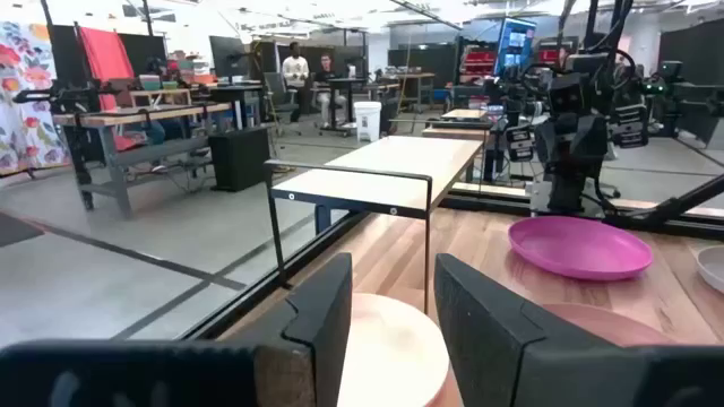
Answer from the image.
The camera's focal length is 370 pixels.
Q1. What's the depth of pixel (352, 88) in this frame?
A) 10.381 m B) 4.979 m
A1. B

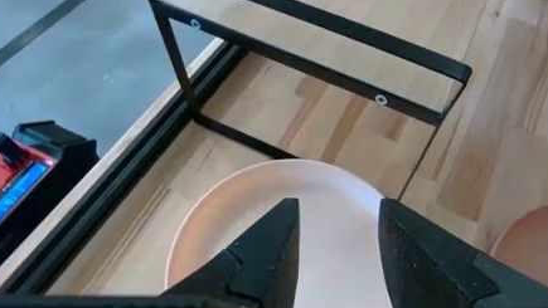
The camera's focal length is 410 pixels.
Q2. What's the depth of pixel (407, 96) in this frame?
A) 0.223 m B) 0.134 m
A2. A

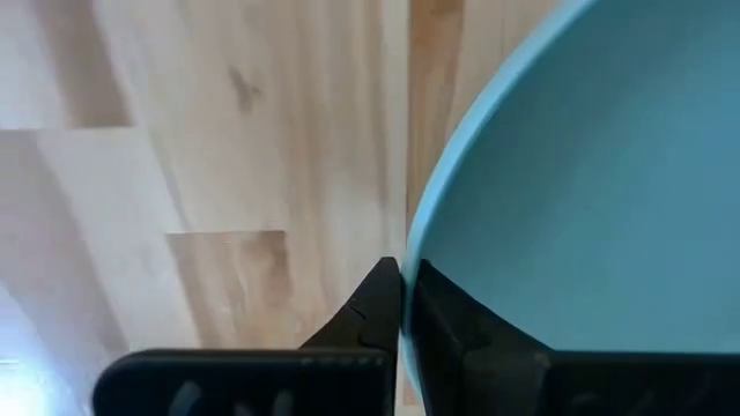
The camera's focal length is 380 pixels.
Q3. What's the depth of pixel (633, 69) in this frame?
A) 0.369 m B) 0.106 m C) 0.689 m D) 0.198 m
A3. B

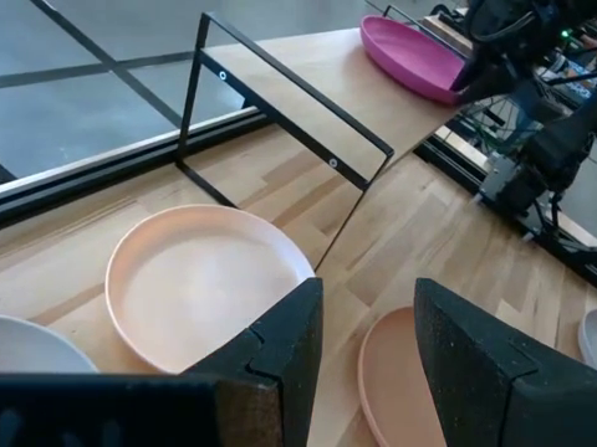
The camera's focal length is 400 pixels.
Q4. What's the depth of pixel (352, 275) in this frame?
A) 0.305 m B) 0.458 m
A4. B

